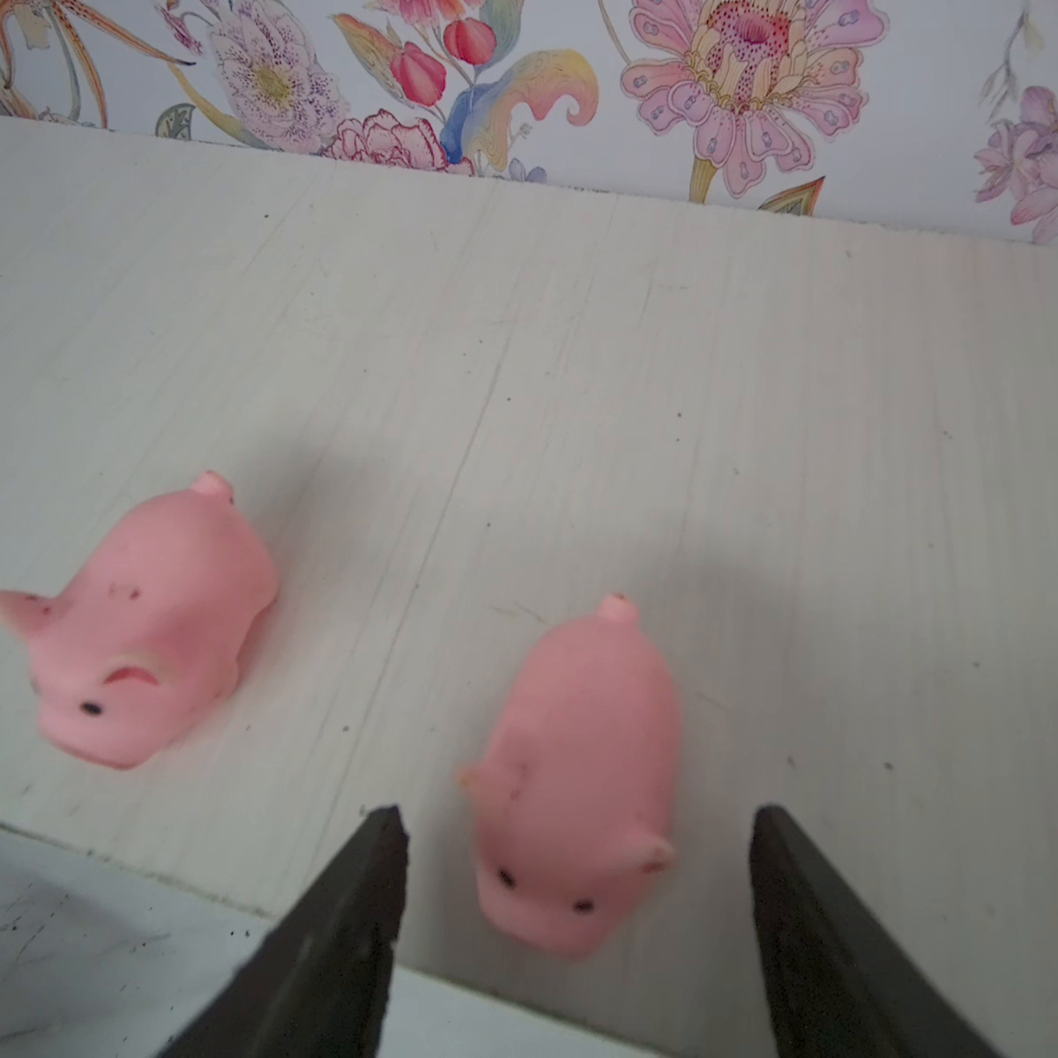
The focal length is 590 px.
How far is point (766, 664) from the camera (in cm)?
11.8
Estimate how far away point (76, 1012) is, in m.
0.374
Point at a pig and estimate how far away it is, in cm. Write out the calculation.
Pixel: (132, 641)
Endpoints: (98, 545), (200, 719)
Apparent size = √((200 - 98)² + (719 - 545)²) = 202 px
Actual size ≈ 3.5 cm
Distance = focal length · actual size / apparent size = 590 · 3.5 / 202 = 10.2 cm
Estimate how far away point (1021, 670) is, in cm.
11.6
